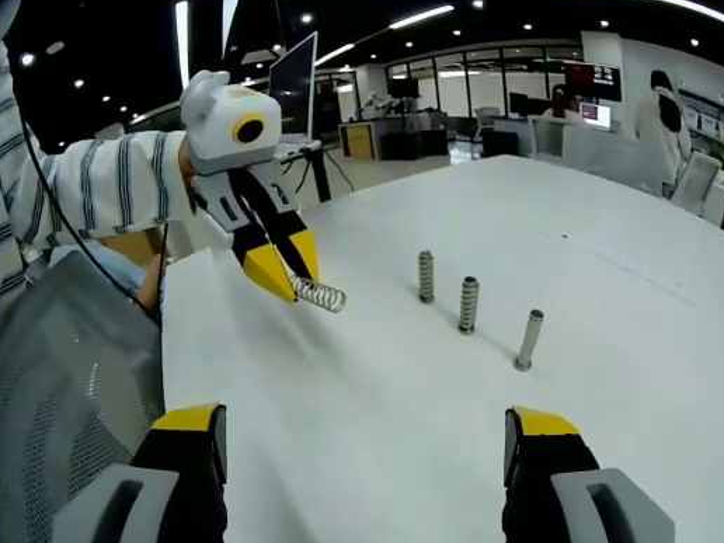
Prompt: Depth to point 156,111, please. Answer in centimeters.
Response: 439.8

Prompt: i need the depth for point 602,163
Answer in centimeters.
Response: 79.6

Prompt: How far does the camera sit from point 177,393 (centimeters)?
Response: 24.0

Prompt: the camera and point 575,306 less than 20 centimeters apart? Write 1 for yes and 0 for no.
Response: 0

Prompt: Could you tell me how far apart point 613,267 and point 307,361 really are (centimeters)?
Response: 42.7

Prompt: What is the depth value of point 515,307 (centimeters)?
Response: 28.6

